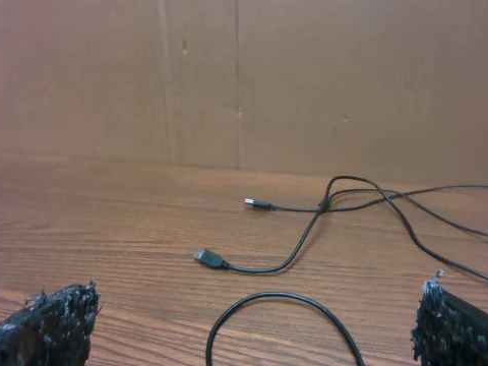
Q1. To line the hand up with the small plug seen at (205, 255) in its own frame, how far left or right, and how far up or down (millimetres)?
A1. The sideways and vertical offset from the gripper's axis to the small plug seen at (205, 255) is 67 millimetres to the left and 174 millimetres down.

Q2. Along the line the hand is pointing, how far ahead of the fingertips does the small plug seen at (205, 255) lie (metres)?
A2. To be level with the small plug seen at (205, 255), the gripper must still advance 0.251 metres.

